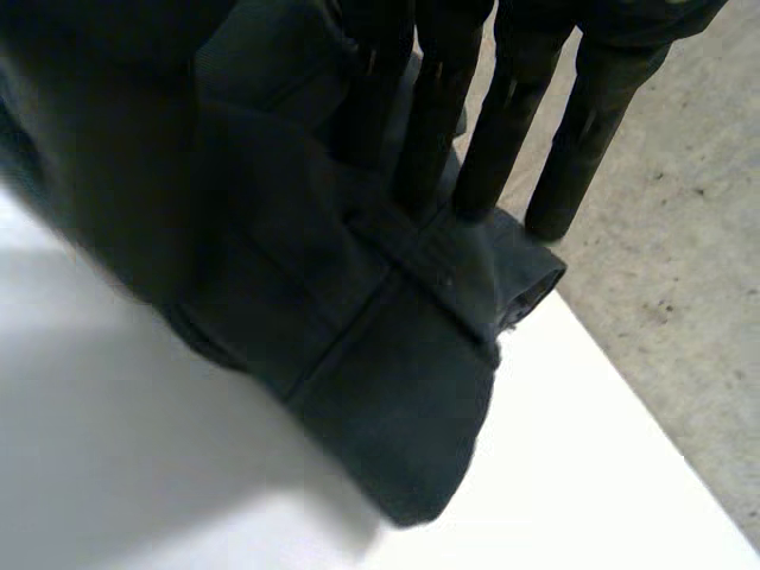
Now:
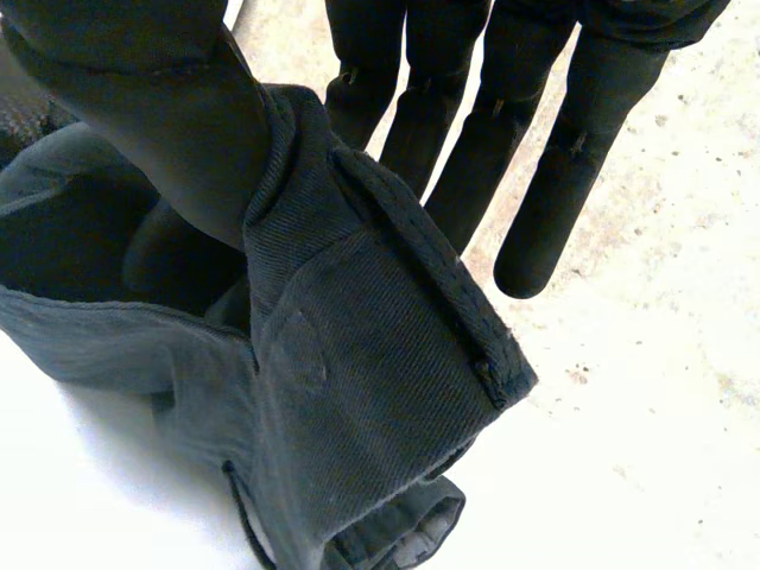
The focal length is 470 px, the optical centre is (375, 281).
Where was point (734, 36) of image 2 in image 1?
out of view
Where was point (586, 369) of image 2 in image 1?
[669, 308]
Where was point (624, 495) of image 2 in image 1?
[672, 456]
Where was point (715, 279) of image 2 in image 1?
out of view
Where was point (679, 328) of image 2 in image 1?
out of view
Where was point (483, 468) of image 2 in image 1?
[536, 356]
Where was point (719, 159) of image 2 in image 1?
out of view
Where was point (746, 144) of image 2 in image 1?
out of view
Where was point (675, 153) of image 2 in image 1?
out of view
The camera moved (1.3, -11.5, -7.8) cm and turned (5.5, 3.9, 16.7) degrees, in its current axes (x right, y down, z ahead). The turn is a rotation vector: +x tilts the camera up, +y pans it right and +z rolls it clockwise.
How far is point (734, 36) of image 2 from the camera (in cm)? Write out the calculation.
Match in image 1: out of view, so can't triangulate
Estimated depth ≈ 47.2 cm
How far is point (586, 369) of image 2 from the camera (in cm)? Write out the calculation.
Match in image 1: (669, 308)
Lens distortion: small
Corrected for the turn = (669, 308) rotated by (-5.5, -3.9, -16.7) degrees = (629, 273)
Disparity in y = 273 − 369 = -96 px
Pixels from centre = 273 − 281 = -8 px
Depth = (focal length × move down − pixels from centre × move ahead) / disparity = (470 × (-11.5) − (-8) × (-7.8)) / (-96) = (-5405 − 62.4) / (-96) = -5467.4 / (-96) = 57.0 cm
